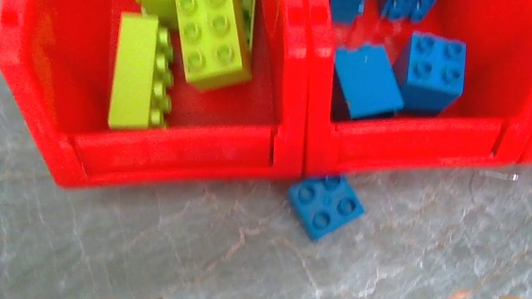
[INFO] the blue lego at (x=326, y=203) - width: 32 mm
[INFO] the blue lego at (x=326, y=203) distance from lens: 199 mm
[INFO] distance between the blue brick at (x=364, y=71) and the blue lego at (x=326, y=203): 76 mm
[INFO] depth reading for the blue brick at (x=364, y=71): 205 mm
